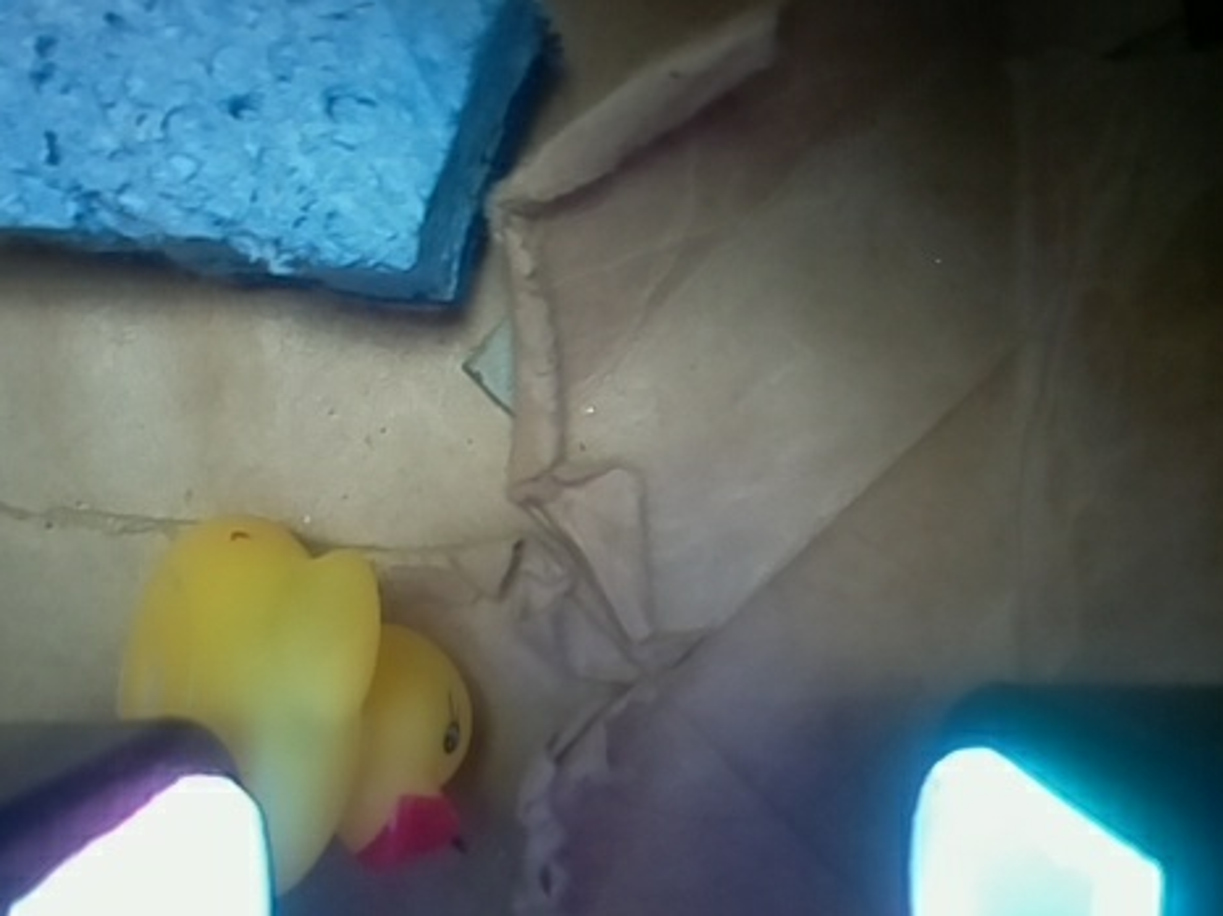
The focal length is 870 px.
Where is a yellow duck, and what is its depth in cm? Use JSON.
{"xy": [342, 717], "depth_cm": 7.5}
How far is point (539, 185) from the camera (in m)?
0.08
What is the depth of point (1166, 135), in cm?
8.6
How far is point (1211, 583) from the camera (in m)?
0.09
